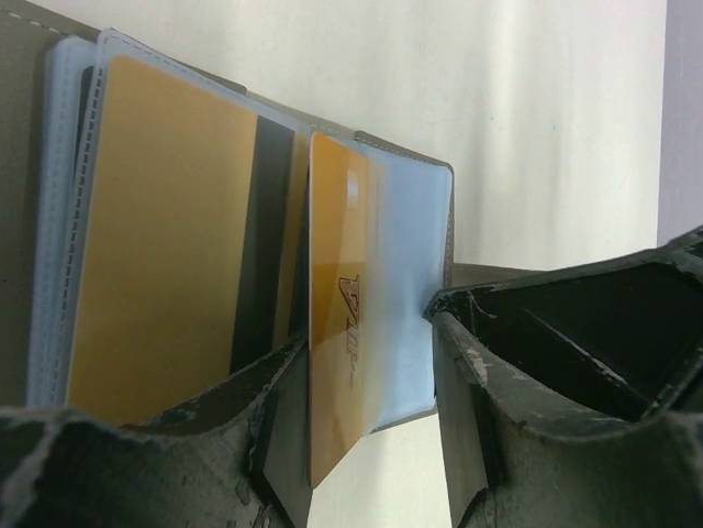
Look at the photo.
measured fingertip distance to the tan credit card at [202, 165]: 7.1 centimetres.
